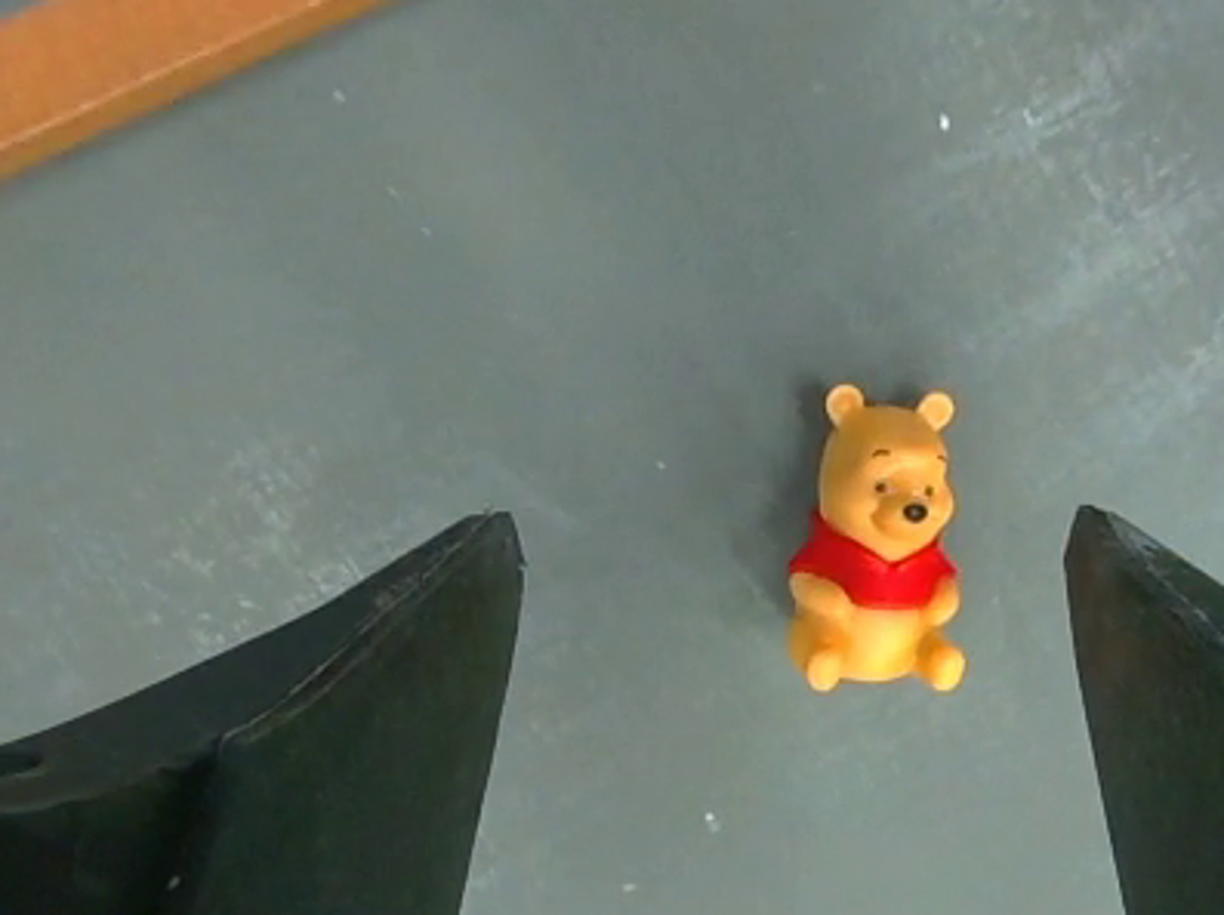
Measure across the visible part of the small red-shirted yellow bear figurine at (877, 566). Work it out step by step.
Actual size ≈ 4.9 cm
Edges: (877, 405), (877, 682)
Size in pixels = 682 − 405 = 277 px
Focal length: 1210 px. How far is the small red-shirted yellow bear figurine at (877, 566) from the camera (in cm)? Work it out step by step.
Depth = focal length × actual size / size in pixels = 1210 × 4.9 / 277 = 21.4 cm
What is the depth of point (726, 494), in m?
0.229
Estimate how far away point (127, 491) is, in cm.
21.9
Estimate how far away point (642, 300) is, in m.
0.222
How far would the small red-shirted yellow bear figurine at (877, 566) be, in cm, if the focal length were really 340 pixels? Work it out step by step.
Depth = focal length × actual size / size in pixels = 340 × 4.9 / 277 = 6.0 cm
